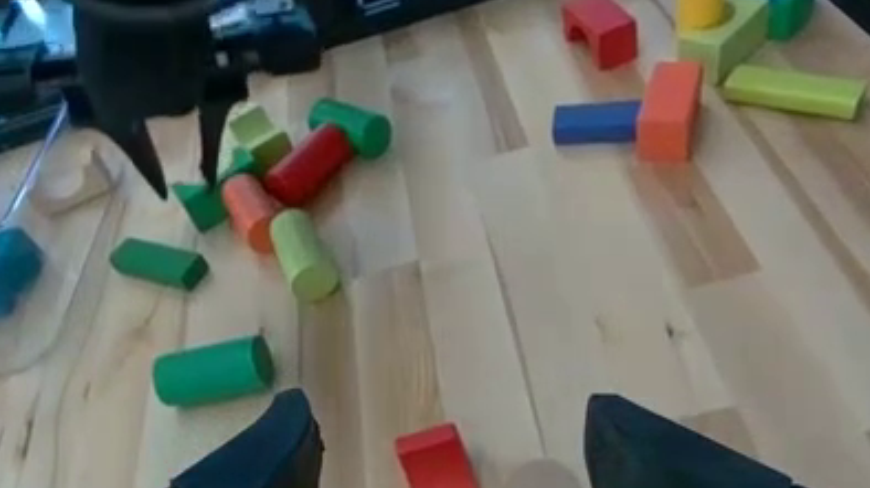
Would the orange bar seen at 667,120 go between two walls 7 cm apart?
Yes.
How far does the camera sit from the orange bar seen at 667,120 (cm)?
41.9
